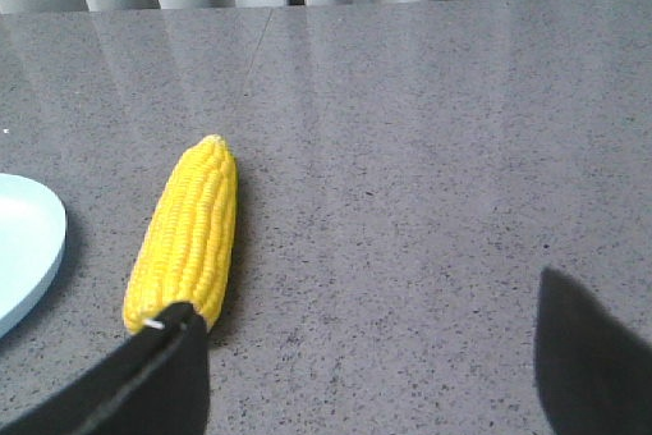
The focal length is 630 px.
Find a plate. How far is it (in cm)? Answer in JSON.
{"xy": [10, 216], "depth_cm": 43.4}
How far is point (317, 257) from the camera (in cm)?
39.9
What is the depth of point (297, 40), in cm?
66.6
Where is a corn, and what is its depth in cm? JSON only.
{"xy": [183, 260], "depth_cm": 33.8}
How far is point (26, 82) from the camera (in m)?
0.61
